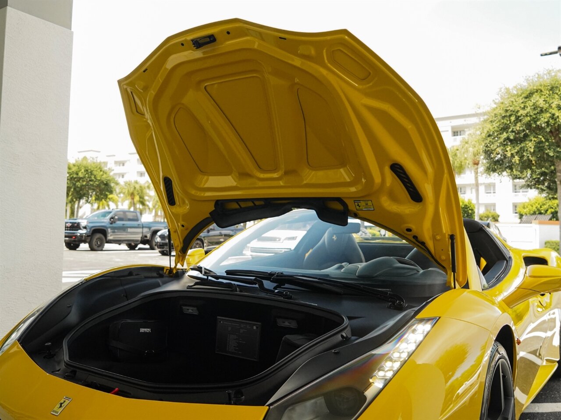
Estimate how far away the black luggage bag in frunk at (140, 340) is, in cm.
257.6
